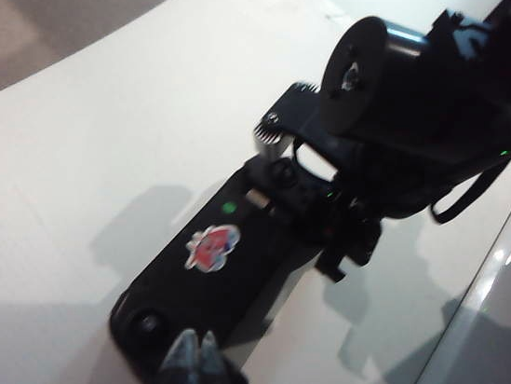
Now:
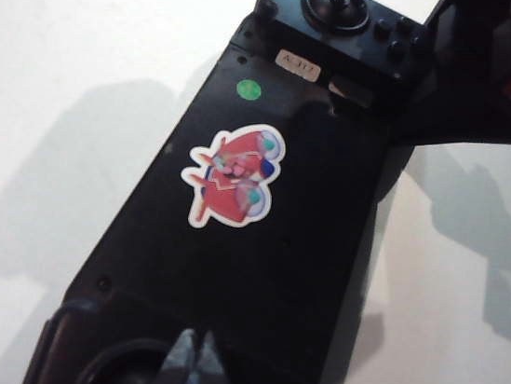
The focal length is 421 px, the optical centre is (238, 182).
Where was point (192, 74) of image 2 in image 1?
[210, 189]
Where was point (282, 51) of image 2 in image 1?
[252, 189]
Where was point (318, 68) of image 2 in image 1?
[268, 200]
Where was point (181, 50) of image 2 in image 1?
[208, 176]
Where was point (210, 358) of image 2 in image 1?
on the gripper
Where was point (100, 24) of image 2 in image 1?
[174, 157]
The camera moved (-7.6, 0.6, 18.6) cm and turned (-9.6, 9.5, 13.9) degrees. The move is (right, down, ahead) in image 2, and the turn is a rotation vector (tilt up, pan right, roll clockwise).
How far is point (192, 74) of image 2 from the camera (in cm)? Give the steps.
Match in image 1: (210, 189)
Lens distortion: small
With the camera's turn undone = (210, 189) rotated by (9.6, -9.5, -13.9) degrees = (132, 133)
Disparity in x = 132 - 192 = -60 px
Pixels from centre = 132 - 238 = -106 px
Depth = (focal length * move right - pixels from centre * move ahead) / disparity = (421 * (-7.6) - (-106) * 18.6) / (-60) = (-3199.6 - (-1971.6)) / (-60) = -1228 / (-60) = 20.5 cm
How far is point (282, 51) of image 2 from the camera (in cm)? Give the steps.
Match in image 1: (252, 189)
Lens distortion: small
With the camera's turn undone = (252, 189) rotated by (9.6, -9.5, -13.9) degrees = (175, 123)
Disparity in x = 175 - 282 = -107 px
Pixels from centre = 175 - 238 = -63 px
Depth = (focal length * move right - pixels from centre * move ahead) / disparity = (421 * (-7.6) - (-63) * 18.6) / (-107) = (-3199.6 - (-1171.8)) / (-107) = -2027.8 / (-107) = 19.0 cm
